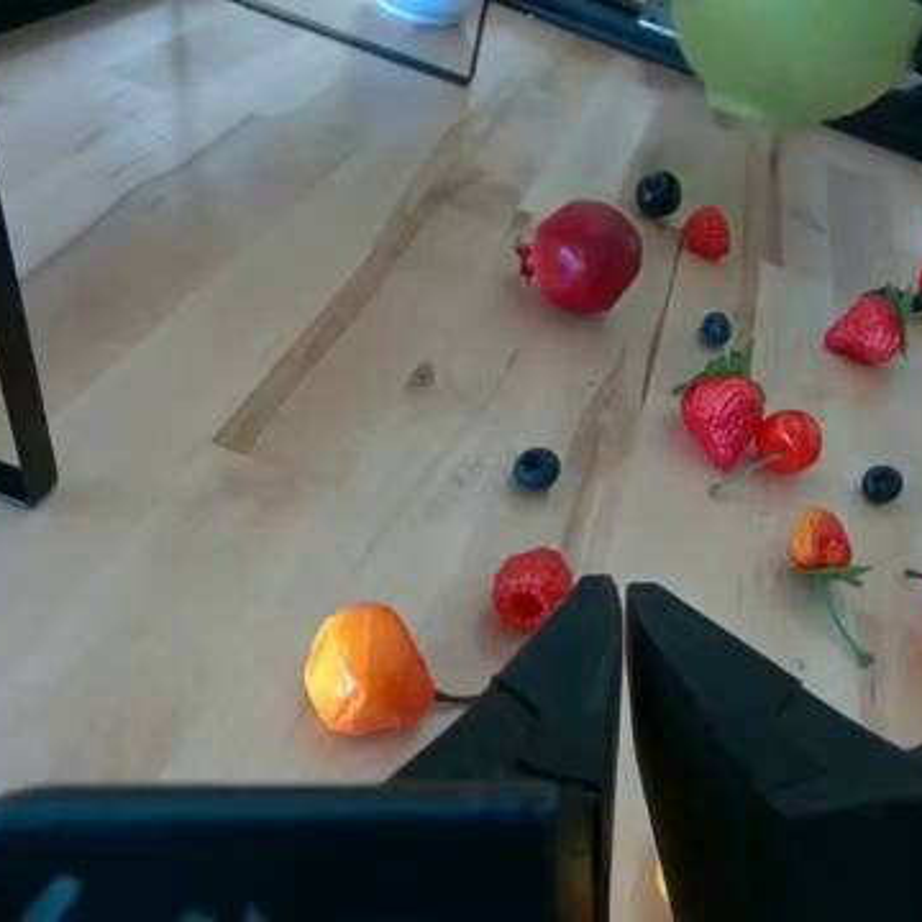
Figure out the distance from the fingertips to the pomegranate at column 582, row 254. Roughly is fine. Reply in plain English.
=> Straight-line range from the fingertips to the pomegranate at column 582, row 254: 27 centimetres.
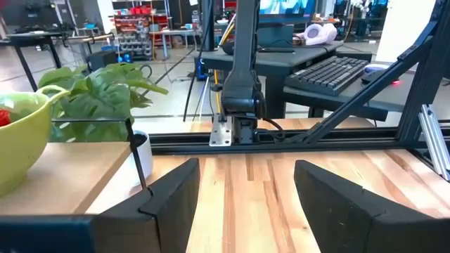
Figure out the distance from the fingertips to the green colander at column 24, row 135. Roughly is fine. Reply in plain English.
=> Straight-line range from the fingertips to the green colander at column 24, row 135: 19 centimetres.
